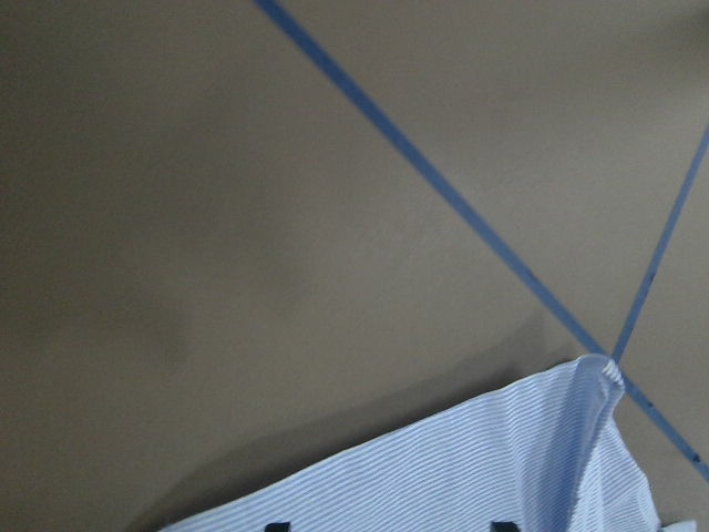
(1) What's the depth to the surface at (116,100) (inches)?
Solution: I'd say 8.3 in.
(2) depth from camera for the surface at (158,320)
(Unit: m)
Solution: Estimated at 0.213 m.
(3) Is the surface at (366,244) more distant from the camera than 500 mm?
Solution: nope
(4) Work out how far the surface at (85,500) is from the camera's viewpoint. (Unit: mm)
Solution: Looks like 198 mm.
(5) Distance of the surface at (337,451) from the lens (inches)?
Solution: Its depth is about 9.7 in.
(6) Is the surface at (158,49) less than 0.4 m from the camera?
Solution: yep
